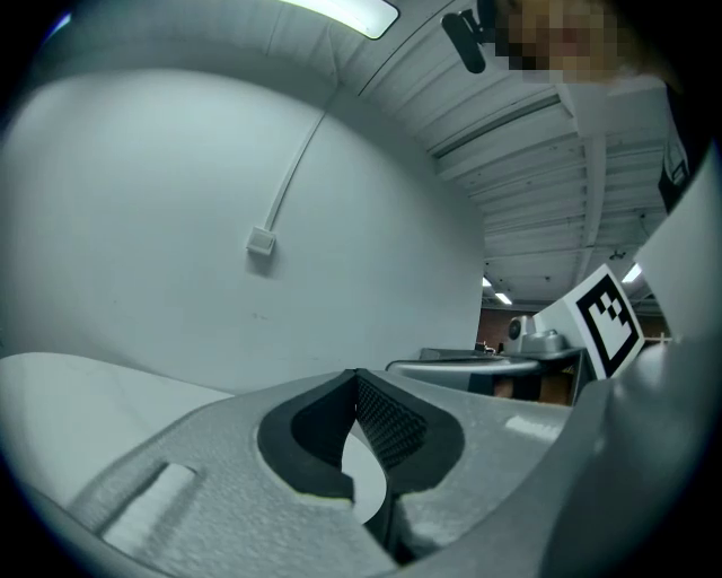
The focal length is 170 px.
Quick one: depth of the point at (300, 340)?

Approx. 67.4 cm.

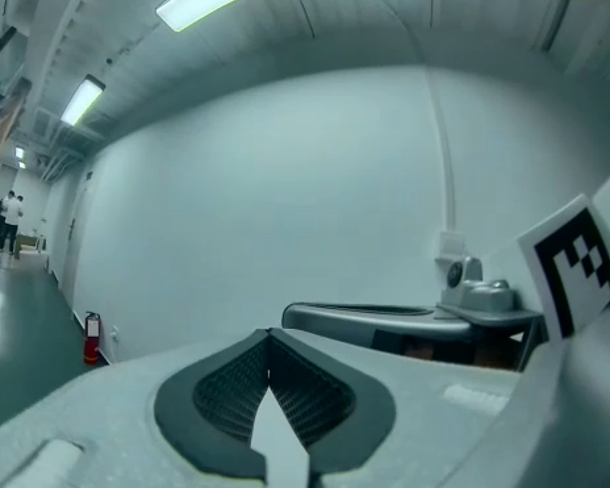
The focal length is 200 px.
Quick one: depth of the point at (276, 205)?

Approx. 79.5 cm.

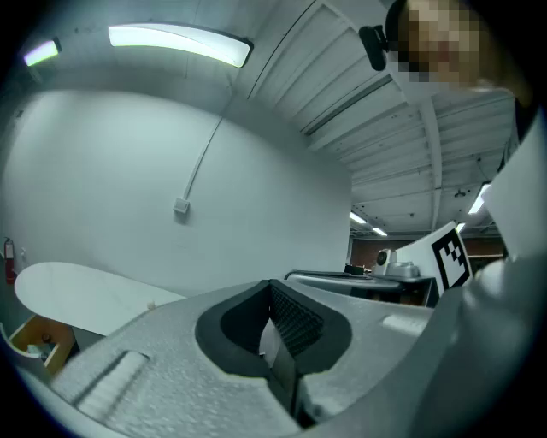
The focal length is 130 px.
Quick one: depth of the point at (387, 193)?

Approx. 239.2 cm.

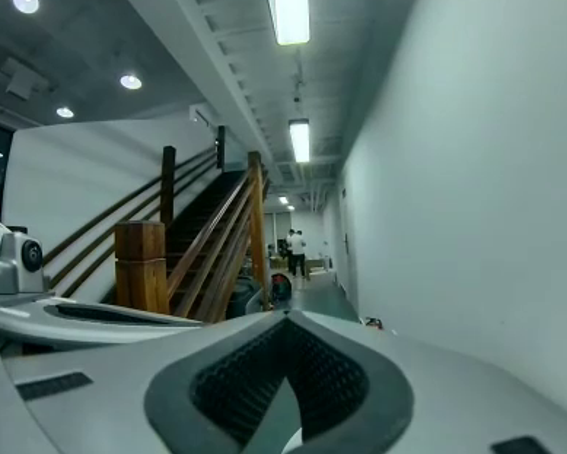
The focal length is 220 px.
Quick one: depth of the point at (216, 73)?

Approx. 139.7 cm.

